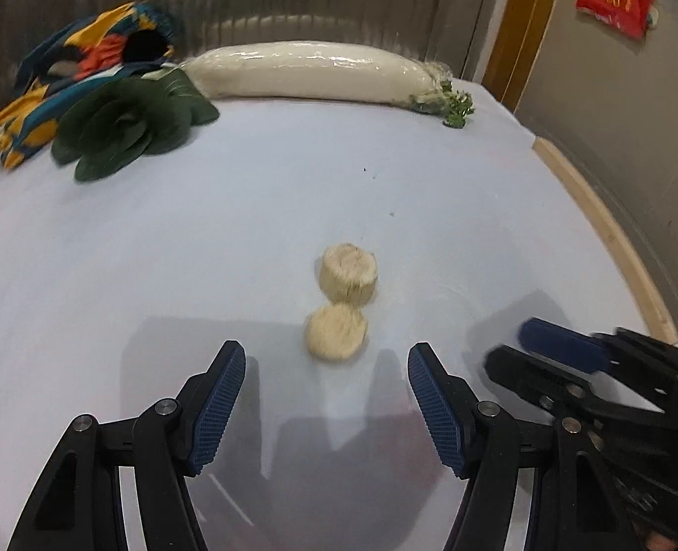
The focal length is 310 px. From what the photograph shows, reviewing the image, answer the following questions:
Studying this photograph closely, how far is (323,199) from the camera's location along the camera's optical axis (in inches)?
7.97

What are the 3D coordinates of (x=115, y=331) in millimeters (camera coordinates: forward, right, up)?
(126, -115, -29)

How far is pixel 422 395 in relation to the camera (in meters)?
0.100

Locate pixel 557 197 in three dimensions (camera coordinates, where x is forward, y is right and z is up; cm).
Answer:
(27.1, 24.5, 8.6)

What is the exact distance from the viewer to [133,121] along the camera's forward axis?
206 mm

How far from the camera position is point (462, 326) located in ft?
0.523

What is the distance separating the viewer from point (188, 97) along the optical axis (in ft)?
0.741

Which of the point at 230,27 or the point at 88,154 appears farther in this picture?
the point at 230,27

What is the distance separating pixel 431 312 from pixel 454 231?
0.239ft

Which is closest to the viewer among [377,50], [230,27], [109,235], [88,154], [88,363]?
[88,363]

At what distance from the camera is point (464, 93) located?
300 millimetres

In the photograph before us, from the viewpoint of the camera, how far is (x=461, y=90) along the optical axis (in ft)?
1.401

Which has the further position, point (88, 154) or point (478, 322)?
point (88, 154)

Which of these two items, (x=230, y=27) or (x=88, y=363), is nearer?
(x=88, y=363)

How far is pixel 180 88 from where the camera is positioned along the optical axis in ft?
0.747

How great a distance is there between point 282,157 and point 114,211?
5.33 inches

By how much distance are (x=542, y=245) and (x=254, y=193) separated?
231mm

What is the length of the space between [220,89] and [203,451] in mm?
336

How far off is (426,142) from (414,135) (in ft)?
0.051

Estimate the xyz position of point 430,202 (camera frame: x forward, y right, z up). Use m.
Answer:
(0.218, 0.069, 0.054)

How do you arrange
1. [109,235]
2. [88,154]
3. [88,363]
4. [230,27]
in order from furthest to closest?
[230,27]
[88,154]
[109,235]
[88,363]

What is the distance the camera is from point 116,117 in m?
0.193

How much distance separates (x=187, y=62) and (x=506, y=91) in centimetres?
60.9
